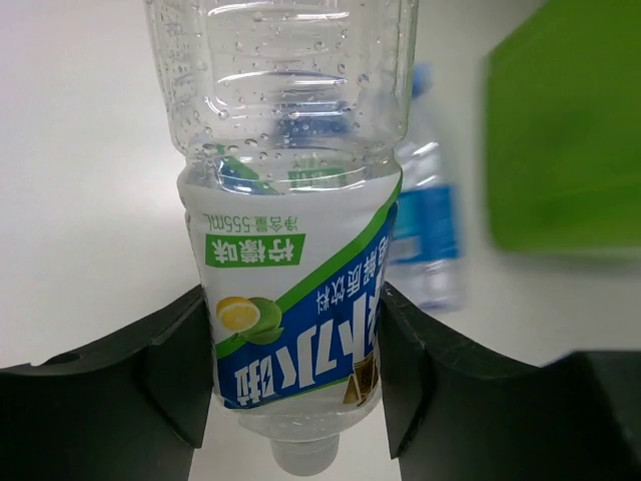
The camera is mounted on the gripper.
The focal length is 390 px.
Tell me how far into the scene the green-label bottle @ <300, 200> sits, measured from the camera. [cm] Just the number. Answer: 9.2
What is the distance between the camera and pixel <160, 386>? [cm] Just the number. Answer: 8.6
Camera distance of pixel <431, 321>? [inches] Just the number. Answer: 3.9
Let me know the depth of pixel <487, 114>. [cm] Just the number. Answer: 41.2
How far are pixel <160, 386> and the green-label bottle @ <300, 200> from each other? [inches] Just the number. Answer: 2.0
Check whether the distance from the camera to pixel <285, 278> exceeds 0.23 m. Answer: no
